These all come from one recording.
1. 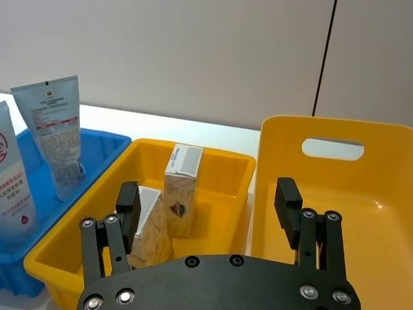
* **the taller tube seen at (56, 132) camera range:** 38.3 centimetres
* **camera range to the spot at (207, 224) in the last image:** 41.7 centimetres
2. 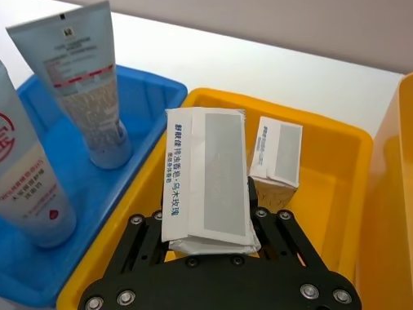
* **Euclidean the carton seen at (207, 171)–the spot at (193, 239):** 2.7 centimetres
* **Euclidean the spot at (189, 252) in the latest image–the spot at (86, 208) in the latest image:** 23.8 centimetres
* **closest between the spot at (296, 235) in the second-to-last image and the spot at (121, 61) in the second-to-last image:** the spot at (296, 235) in the second-to-last image
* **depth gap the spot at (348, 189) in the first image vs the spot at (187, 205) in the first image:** 10.4 centimetres
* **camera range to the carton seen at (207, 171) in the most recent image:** 13.1 centimetres
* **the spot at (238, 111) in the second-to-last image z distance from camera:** 62.0 centimetres
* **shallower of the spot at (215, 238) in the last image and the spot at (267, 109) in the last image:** the spot at (215, 238) in the last image
